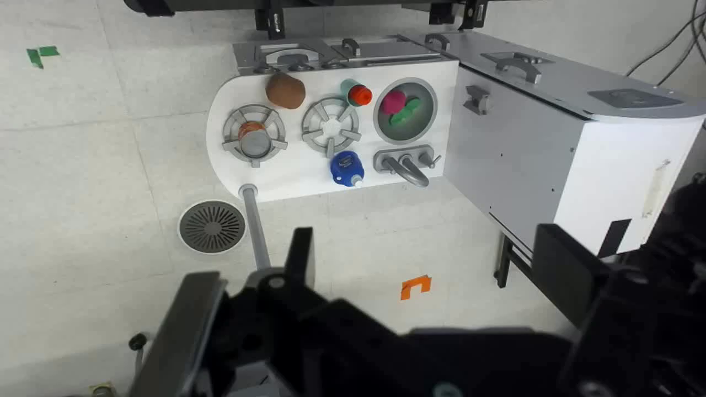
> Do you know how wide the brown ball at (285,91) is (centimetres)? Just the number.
8.0
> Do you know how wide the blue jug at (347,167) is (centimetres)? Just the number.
7.6
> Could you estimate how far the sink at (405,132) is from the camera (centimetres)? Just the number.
100.3
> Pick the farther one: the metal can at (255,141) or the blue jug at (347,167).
blue jug
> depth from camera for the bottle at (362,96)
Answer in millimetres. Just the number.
871
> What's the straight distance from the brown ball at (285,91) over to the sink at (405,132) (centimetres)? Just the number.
34.3
